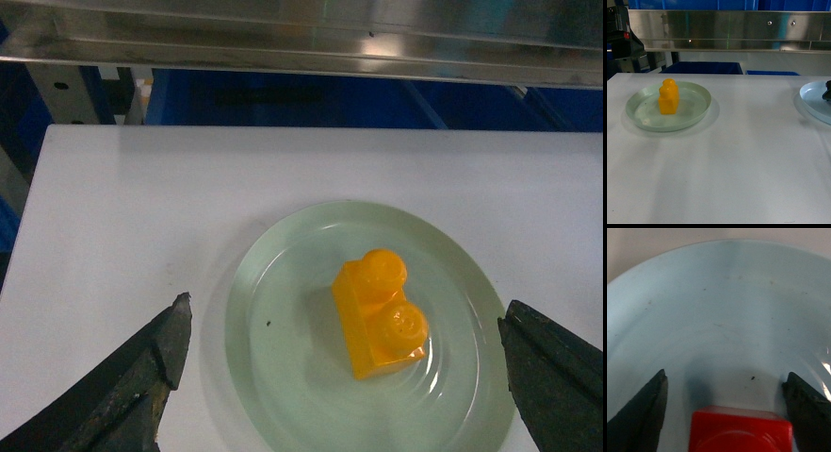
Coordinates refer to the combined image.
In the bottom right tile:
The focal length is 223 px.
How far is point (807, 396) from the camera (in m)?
0.08
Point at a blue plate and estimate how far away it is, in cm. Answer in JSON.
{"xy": [689, 299], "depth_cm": 11.9}
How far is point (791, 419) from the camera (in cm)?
8.8
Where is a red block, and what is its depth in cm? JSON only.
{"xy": [741, 433], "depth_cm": 7.4}
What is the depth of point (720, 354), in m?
0.11
